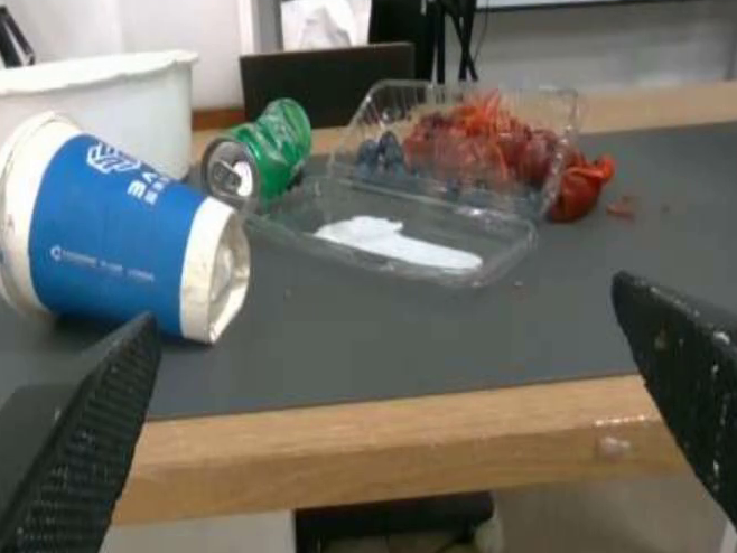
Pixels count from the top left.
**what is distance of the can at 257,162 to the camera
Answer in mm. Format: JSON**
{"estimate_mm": 418}

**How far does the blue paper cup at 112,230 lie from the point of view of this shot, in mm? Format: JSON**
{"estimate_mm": 265}

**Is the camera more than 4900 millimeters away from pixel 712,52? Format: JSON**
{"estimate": false}

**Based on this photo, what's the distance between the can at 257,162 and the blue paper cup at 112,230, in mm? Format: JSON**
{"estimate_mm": 166}

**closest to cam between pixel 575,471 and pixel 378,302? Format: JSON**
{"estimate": "pixel 575,471"}

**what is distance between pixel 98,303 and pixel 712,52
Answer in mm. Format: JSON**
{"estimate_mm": 3414}

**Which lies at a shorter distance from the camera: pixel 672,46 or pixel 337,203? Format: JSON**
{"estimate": "pixel 337,203"}

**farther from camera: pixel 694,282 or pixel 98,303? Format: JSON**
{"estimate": "pixel 694,282"}

